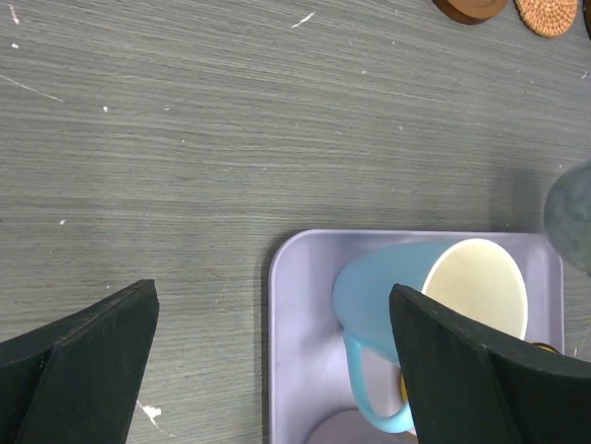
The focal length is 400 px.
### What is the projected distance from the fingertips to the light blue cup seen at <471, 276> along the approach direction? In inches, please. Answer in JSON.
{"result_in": 2}

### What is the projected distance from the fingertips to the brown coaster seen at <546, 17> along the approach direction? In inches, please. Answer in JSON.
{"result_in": 14}

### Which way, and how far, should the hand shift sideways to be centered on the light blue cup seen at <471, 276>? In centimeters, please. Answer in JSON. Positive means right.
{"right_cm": 12}

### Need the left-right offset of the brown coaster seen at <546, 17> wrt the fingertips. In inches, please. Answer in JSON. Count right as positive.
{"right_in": 11}

